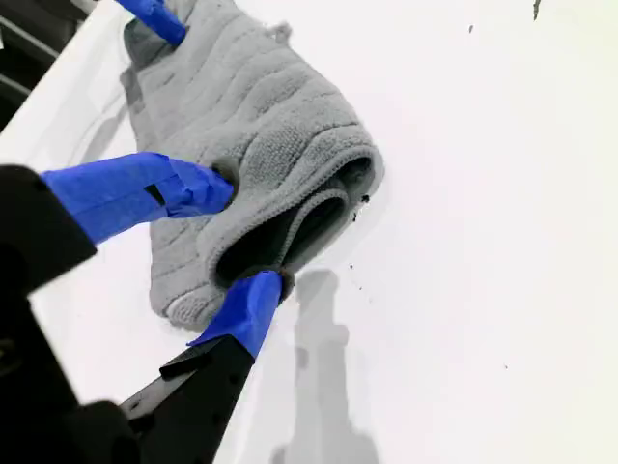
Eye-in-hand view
the point at [491, 114] compared to the point at [515, 333], nearer:
the point at [515, 333]
point-to-point distance the point at [357, 177]–the point at [479, 437]:
8.5 cm
distance from camera to the point at [479, 437]:
11.0 cm
the point at [583, 388] distance from lens:
10.1 cm
nearer of the point at [357, 177] and the point at [425, 437]:
the point at [425, 437]
distance camera to the point at [472, 430]:
11.1 cm
